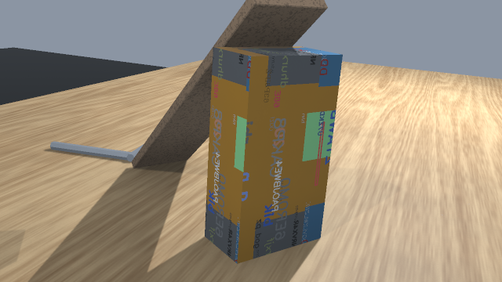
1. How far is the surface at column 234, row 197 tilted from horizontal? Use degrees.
About 90°
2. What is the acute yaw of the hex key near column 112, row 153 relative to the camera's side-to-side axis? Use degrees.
About 12°
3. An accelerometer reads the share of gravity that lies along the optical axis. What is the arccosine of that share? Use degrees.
About 73°
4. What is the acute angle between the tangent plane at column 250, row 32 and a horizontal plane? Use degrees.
About 42°
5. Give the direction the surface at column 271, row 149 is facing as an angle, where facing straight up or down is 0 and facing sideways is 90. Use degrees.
About 90°
